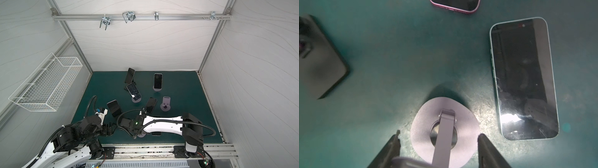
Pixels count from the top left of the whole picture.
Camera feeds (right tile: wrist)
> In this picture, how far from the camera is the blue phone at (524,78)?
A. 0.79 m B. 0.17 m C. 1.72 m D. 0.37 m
B
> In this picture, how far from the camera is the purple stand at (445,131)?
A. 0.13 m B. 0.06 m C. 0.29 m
A
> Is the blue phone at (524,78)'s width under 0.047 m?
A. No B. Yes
A
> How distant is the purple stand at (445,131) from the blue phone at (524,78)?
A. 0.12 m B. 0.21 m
A
